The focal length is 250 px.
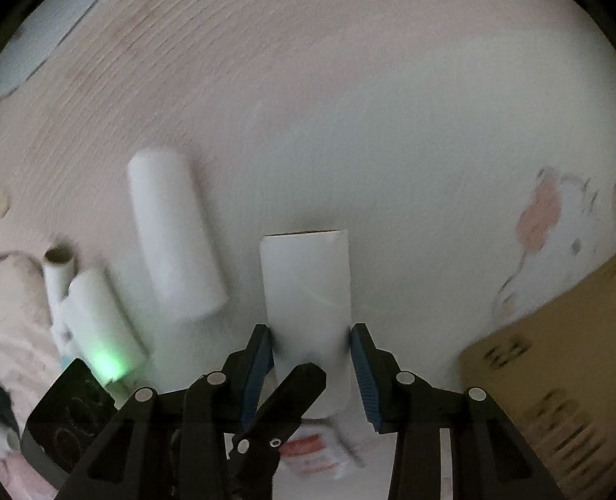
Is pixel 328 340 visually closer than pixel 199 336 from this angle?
Yes

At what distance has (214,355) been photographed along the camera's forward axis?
5.96 inches

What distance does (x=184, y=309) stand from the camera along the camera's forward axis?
0.459ft

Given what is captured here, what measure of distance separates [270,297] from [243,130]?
101 millimetres

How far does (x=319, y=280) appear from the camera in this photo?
0.11 meters

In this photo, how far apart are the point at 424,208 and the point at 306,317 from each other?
0.10m

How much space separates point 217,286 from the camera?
0.15 meters

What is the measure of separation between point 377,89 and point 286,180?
0.09 metres

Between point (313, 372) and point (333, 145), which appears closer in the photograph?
point (313, 372)

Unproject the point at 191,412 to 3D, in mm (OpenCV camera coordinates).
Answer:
(-36, 49, 59)

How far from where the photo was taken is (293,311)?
0.11 meters

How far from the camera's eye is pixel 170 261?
0.446 ft

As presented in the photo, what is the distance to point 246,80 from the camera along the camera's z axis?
0.433ft

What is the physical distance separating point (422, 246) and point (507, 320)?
0.10 m

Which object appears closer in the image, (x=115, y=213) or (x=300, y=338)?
(x=300, y=338)

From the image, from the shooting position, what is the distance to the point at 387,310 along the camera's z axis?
0.14 metres

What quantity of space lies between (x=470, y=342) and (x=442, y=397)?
107mm

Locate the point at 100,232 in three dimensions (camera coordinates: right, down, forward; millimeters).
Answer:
(-160, -16, 144)

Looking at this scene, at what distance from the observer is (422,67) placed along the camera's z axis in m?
0.13

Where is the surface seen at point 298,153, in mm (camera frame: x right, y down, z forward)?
(-5, -57, 139)

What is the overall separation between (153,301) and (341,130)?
168 mm
